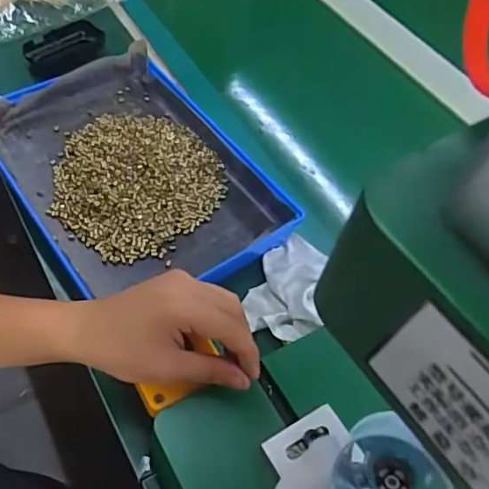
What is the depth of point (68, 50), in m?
0.662
